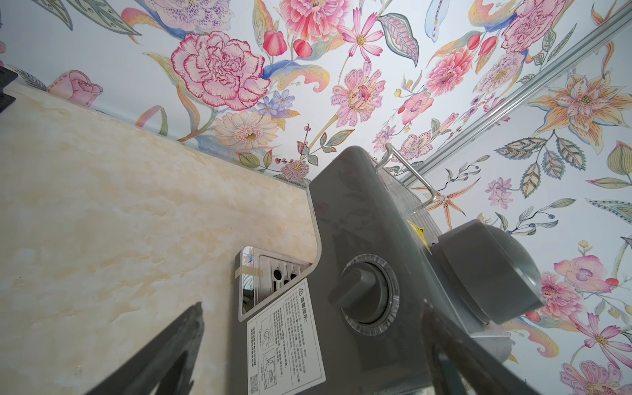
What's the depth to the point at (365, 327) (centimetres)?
16.4 centimetres.
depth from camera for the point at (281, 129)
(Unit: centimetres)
52.6 centimetres.
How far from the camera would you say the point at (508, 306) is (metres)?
0.167 metres.
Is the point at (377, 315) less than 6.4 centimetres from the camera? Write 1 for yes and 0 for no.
0
